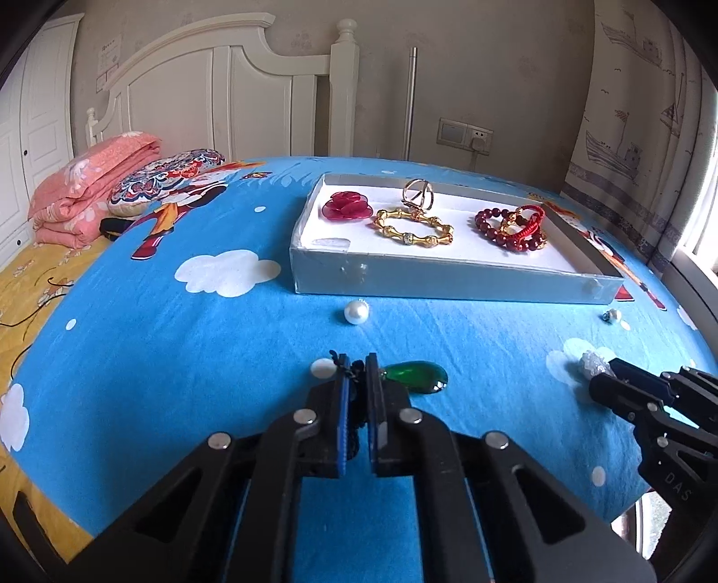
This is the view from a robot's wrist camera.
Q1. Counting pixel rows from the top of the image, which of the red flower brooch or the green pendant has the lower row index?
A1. The red flower brooch.

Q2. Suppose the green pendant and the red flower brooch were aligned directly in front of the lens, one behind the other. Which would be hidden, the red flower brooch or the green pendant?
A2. The red flower brooch.

